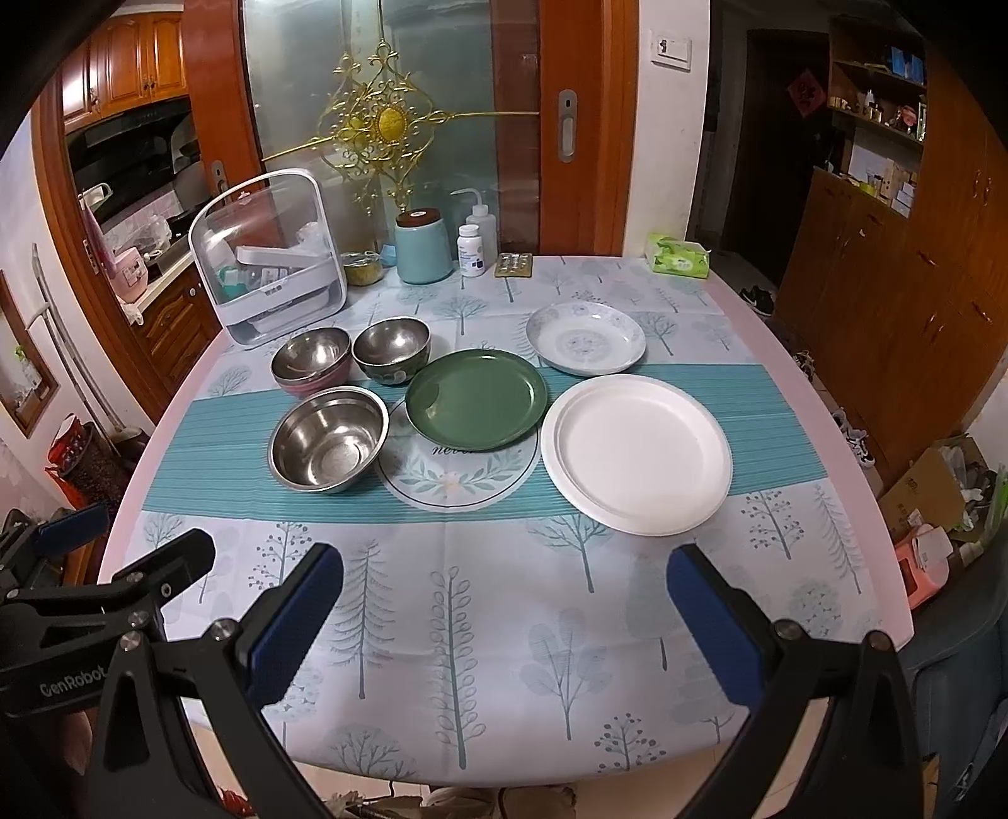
<question>Hey, how wide's the green plate at pixel <470, 399>?</question>
<answer>0.174 m</answer>
<question>Measure how far the green plate at pixel <470, 399> and the dark lid at pixel <418, 217> are from each other.</question>
<answer>0.407 m</answer>
<question>Give me the range from the camera to the green plate at pixel <470, 399>.</question>
<answer>0.480 m</answer>
